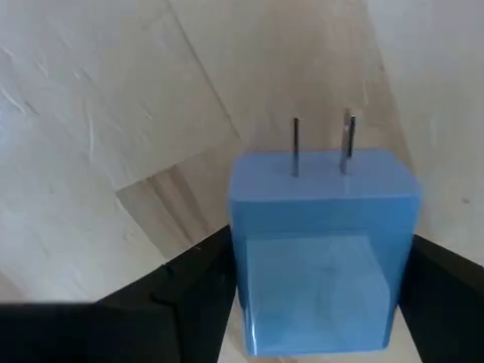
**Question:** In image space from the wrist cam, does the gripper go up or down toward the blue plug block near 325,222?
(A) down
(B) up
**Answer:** (B) up

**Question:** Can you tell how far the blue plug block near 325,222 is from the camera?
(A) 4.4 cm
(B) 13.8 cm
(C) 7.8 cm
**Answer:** (C) 7.8 cm

